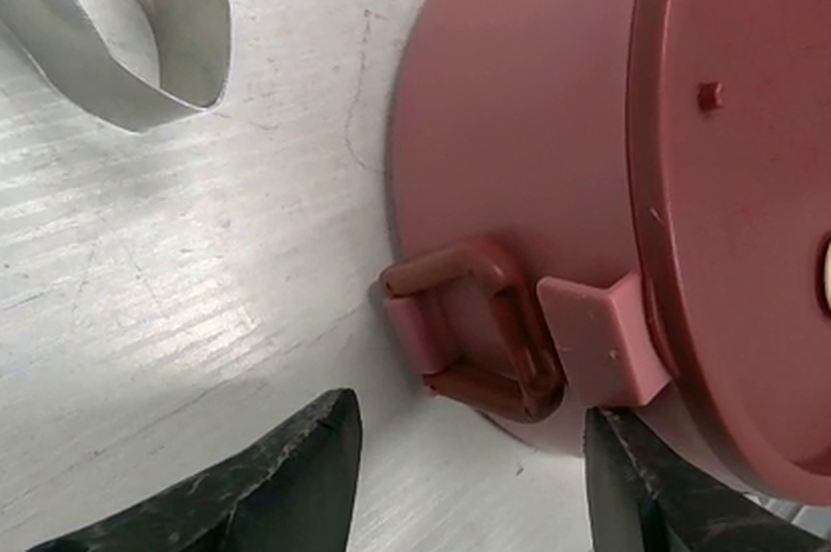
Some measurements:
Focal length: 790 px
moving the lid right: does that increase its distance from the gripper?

Yes.

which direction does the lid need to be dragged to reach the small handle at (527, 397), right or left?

Left.

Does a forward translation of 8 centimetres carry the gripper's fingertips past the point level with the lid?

Yes.

